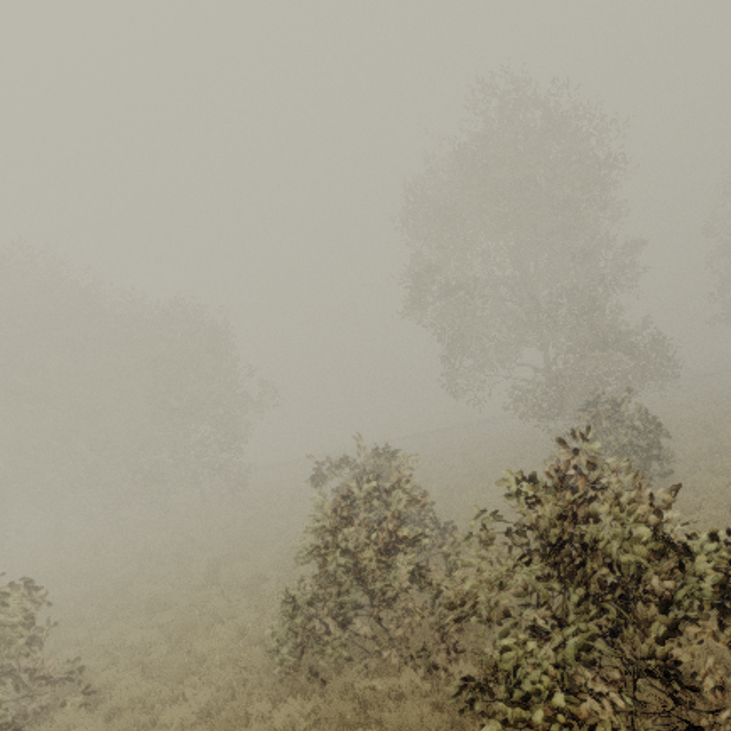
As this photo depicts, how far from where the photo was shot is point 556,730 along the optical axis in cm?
423

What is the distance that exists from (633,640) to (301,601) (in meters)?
5.31

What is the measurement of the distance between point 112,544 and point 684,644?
24.7m

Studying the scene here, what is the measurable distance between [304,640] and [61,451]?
89.2 ft

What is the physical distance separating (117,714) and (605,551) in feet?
32.0

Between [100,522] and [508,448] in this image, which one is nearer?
[508,448]

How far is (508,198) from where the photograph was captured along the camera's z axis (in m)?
25.5

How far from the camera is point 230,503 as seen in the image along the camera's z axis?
3092cm

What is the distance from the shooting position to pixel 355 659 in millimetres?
9154

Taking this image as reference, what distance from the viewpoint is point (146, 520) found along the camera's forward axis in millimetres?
30156

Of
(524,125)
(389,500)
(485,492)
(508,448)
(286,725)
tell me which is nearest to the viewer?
(286,725)

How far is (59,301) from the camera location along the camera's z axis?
33379mm

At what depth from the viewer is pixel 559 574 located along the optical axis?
5.37 metres

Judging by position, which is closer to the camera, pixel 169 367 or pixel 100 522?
pixel 169 367

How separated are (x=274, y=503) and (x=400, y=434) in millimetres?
28236

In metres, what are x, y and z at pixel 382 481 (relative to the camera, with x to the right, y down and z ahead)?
(0.50, 3.16, 14.14)

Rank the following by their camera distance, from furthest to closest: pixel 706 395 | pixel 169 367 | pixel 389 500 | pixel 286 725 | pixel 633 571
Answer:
pixel 706 395 → pixel 169 367 → pixel 389 500 → pixel 286 725 → pixel 633 571

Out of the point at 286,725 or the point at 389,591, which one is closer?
the point at 286,725

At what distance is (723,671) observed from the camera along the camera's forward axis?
200 inches

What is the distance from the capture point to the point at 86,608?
16165 millimetres

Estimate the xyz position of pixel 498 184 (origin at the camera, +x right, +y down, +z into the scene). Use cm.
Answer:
(627, -818, 2530)
